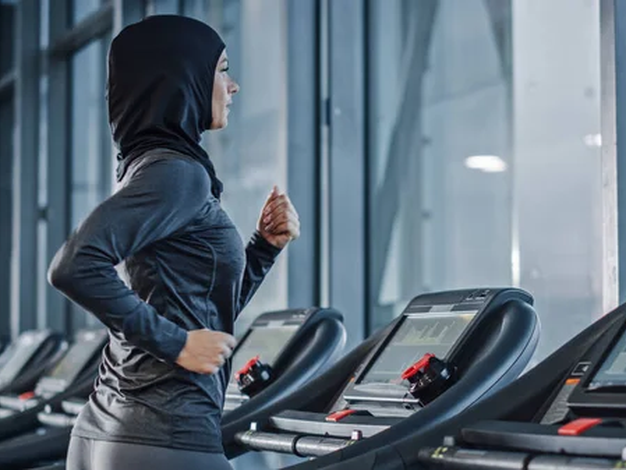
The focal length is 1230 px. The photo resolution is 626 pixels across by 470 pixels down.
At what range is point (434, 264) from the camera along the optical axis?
3.86 m

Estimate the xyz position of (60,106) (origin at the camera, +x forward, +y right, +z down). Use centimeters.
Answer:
(729, -149, -76)

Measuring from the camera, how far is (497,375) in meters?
2.34

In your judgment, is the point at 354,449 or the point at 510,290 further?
the point at 510,290

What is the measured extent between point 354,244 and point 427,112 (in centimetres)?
51

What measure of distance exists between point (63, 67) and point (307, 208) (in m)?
3.68

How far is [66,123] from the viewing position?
288 inches

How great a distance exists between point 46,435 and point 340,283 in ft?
3.65

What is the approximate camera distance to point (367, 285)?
415 centimetres

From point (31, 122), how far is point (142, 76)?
226 inches

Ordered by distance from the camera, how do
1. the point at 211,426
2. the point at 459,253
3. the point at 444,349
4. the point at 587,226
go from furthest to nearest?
1. the point at 459,253
2. the point at 587,226
3. the point at 444,349
4. the point at 211,426

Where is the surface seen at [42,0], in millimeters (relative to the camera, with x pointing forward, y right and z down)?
(7780, -1703, -1476)

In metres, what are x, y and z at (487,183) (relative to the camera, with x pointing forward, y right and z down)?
(3.61, 0.51, -0.15)

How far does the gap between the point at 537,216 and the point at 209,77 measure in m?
1.49

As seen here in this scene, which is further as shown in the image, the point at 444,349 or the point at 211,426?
the point at 444,349

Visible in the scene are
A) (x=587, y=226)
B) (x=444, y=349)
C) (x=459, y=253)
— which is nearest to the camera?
(x=444, y=349)

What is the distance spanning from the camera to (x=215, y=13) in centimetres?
536

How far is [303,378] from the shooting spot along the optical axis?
3.06m

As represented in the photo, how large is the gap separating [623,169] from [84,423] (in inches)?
52.9

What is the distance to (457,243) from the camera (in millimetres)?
3722

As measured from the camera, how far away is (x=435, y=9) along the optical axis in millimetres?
3968

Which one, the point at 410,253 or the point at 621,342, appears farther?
the point at 410,253

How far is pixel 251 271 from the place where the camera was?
2.23 m
